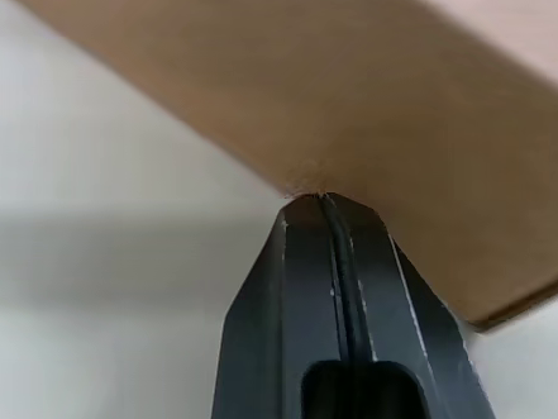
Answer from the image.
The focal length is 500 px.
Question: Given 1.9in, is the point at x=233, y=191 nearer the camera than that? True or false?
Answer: false

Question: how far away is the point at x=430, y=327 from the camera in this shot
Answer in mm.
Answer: About 63mm from the camera.

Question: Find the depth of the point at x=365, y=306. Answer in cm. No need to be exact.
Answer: Estimated at 6cm.

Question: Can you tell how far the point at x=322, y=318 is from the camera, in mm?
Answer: It's about 62mm away.

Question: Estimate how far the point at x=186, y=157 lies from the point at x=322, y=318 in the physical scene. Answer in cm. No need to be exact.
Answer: That's roughly 6cm.

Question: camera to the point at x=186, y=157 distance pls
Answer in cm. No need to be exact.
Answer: Maybe 11cm.

